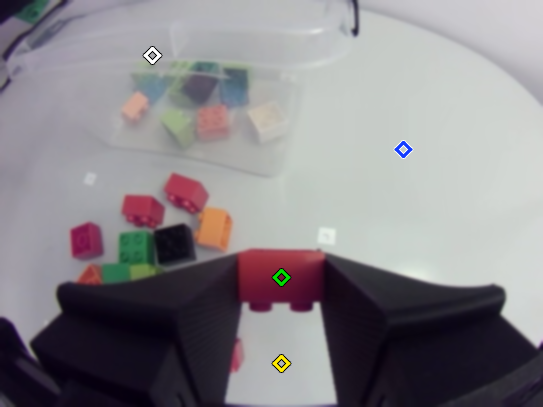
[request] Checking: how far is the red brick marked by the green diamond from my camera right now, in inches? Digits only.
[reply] 3.5
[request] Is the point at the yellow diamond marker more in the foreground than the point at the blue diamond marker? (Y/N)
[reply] Y.
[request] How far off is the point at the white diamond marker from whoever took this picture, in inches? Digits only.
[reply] 3.8
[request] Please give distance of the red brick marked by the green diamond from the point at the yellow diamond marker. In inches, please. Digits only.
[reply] 6.1
